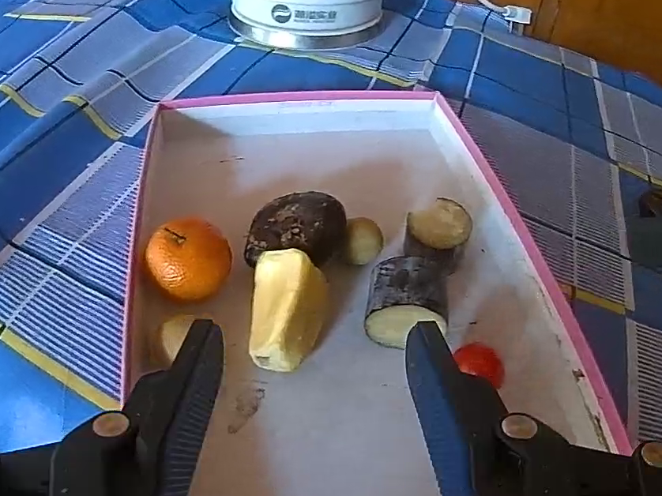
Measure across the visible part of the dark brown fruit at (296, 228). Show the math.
True span ≈ 4.6 cm
Edge pixels: (248, 229), (346, 228)
Span in the image = √((346 - 248)² + (229 - 228)²) = 98 px
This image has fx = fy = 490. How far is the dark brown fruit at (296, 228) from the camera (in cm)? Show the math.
Depth = focal length × true span / span in the image = 490 × 4.6 / 98 = 23.0 cm
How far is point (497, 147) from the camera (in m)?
0.332
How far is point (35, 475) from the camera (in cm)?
6.3
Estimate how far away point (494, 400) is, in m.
0.082
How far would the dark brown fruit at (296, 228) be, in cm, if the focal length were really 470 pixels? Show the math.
Depth = focal length × true span / span in the image = 470 × 4.6 / 98 = 22.1 cm
